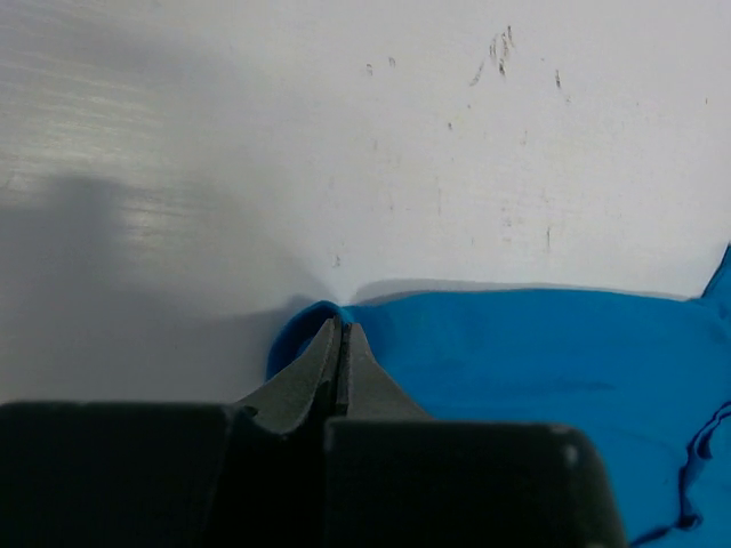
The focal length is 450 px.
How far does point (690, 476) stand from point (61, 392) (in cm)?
49.2

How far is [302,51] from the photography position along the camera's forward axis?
172 mm

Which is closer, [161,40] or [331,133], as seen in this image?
[161,40]

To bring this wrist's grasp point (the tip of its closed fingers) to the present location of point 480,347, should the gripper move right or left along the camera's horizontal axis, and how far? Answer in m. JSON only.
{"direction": "right", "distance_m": 0.066}

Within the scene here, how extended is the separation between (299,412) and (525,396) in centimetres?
21.5

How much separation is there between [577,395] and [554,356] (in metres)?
0.041

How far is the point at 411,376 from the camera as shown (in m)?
0.209

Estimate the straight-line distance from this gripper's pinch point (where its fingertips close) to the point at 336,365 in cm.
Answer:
4.6

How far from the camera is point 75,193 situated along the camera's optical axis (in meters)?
0.137

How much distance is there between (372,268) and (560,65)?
0.172 metres

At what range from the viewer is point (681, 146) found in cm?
34.6

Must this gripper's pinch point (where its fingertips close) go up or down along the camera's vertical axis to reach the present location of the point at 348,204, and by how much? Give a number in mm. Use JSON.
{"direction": "up", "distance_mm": 48}

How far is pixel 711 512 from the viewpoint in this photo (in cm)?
44.3

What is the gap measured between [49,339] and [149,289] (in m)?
0.032

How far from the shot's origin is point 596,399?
302mm

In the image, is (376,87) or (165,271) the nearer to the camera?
(165,271)

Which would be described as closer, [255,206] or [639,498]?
[255,206]

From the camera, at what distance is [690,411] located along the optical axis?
394 millimetres

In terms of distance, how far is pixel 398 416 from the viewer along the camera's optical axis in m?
0.076

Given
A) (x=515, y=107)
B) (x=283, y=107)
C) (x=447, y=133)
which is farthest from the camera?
(x=515, y=107)

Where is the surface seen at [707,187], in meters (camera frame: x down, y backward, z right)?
(-0.076, -0.378, 0.294)

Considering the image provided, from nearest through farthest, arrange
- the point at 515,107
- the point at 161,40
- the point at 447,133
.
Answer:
the point at 161,40 < the point at 447,133 < the point at 515,107

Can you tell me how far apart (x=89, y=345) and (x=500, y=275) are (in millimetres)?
195

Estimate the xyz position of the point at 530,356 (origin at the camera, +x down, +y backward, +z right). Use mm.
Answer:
(46, -257, 96)

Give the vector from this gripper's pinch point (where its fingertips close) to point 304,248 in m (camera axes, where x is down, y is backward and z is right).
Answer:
(-0.029, -0.031, -0.018)

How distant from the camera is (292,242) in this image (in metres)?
0.178

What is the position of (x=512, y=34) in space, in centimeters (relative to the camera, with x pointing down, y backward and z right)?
(-12.8, -23.4, 7.8)
